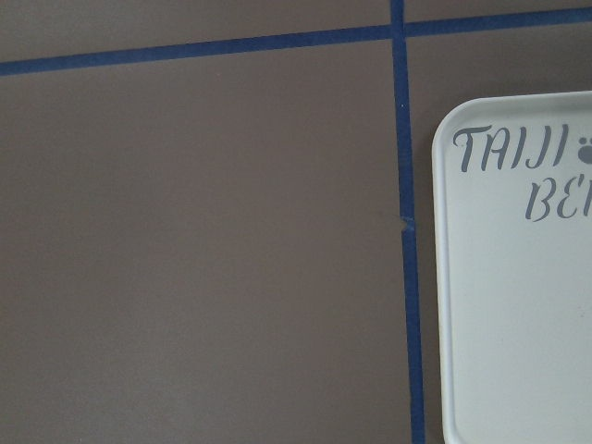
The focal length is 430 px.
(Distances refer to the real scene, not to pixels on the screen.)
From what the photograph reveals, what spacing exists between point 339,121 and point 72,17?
214 mm

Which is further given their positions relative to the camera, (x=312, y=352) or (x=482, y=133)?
(x=312, y=352)

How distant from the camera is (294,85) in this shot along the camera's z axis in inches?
12.22

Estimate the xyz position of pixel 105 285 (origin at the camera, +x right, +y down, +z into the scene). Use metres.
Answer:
(-0.147, 0.047, 0.332)

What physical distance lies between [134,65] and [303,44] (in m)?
0.13

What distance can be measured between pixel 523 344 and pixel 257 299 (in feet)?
0.64

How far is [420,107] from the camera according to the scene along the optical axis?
0.999ft

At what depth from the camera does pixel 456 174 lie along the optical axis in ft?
1.00

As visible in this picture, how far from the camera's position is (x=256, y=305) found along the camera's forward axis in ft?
1.06

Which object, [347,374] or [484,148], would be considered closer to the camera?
[484,148]

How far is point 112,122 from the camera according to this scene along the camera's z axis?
0.32 meters

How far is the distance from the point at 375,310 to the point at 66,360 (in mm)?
245

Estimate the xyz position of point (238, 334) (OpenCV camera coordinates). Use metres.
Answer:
(-0.044, 0.083, 0.327)

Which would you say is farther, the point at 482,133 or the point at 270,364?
the point at 270,364

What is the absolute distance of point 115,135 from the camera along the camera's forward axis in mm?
323

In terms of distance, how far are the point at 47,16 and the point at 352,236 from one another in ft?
0.92

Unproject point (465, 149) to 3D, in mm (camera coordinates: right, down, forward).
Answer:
(119, -53, 303)

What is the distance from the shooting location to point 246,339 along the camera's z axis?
326 millimetres

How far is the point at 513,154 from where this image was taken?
30.1 centimetres

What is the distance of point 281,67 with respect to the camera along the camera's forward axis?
310 mm

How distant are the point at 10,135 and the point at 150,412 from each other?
0.787 feet
